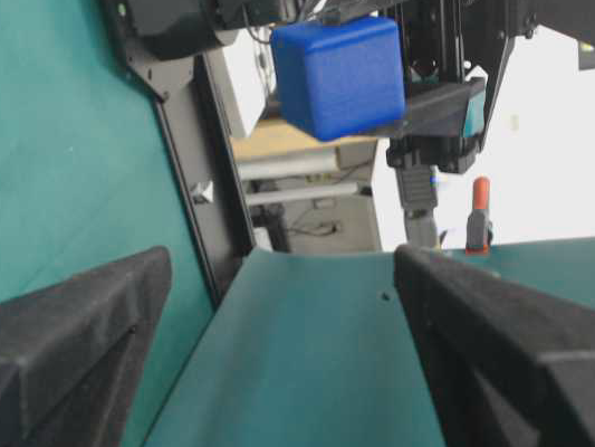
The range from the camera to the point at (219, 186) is 34.8 in.
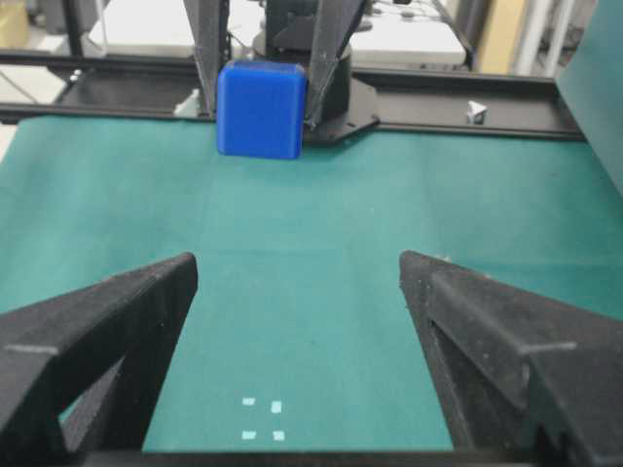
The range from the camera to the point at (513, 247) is 23.7 in.
